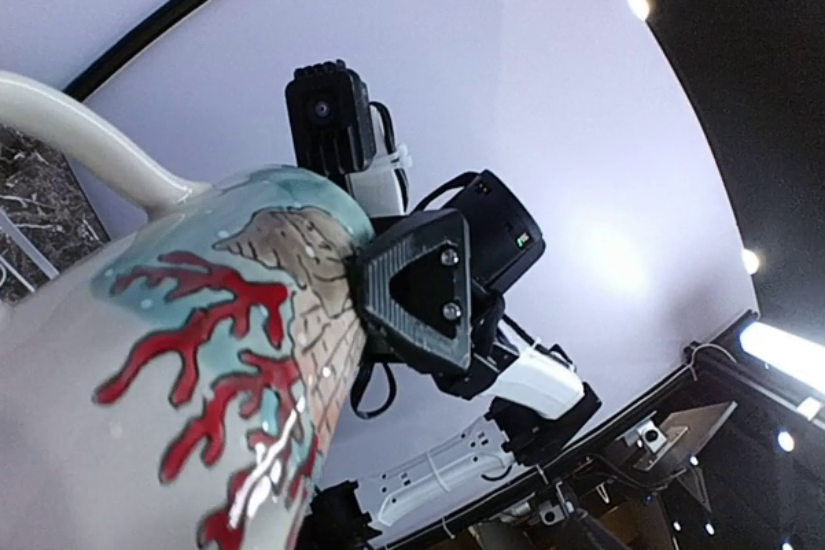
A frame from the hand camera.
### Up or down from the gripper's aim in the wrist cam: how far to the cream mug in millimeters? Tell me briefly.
A correction of 41 millimeters up.

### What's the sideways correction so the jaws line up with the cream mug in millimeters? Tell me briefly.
Estimate: 34 millimeters to the left.

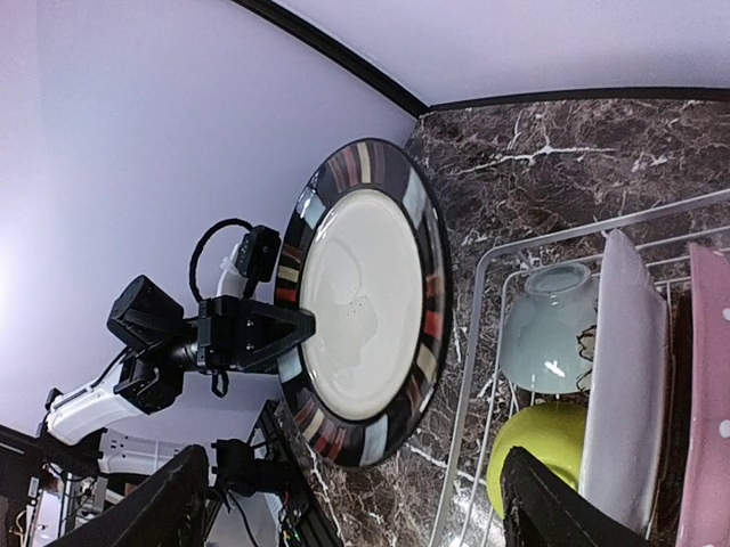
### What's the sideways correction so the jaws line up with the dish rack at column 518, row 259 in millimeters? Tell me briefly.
Estimate: 193 millimeters to the right.

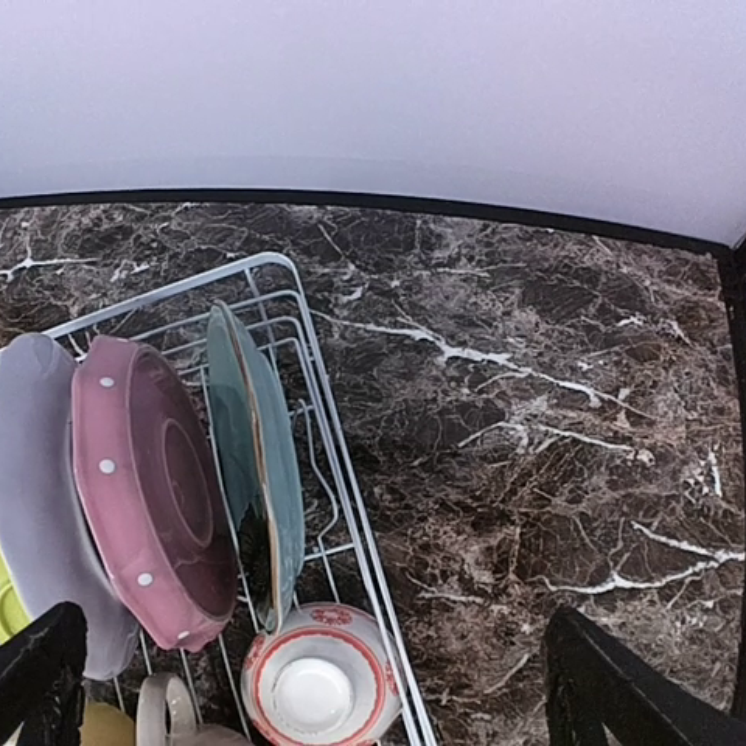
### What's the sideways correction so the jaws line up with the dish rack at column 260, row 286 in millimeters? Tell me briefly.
Estimate: 50 millimeters to the left.

